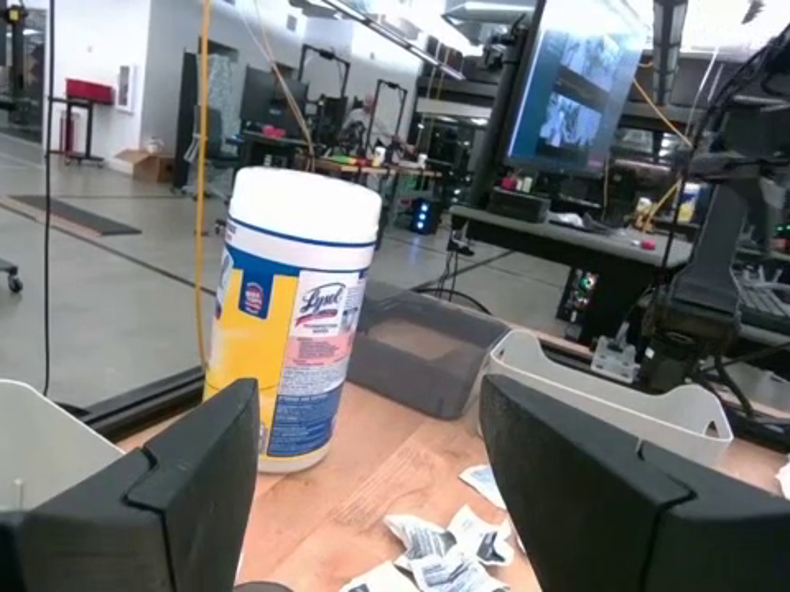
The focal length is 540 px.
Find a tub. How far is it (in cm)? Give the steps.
Pixel: (298, 313)
Edge pixels: (214, 308), (354, 336)
Apparent size = √((354 − 214)² + (336 − 308)²) = 143 px
Actual size ≈ 10.2 cm
Distance from the camera = focal length × actual size / apparent size = 540 × 10.2 / 143 = 38.5 cm
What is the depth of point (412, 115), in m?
5.124
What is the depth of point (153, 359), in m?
2.256
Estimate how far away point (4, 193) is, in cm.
443.3
